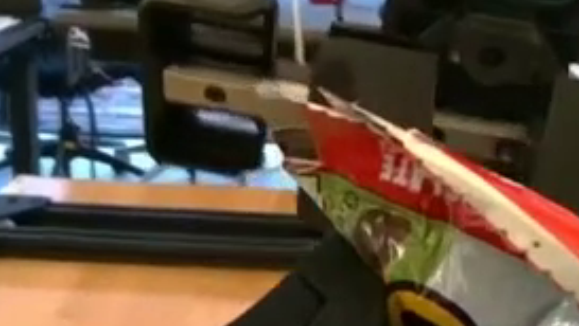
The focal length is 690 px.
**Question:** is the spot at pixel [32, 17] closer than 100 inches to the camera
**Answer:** Yes.

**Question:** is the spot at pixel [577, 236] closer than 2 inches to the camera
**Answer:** No.

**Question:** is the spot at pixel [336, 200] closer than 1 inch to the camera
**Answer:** No.

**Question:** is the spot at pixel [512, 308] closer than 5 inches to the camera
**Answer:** Yes.

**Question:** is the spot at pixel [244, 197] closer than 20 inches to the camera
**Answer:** No.

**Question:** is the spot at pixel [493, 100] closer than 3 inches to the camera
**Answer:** No.

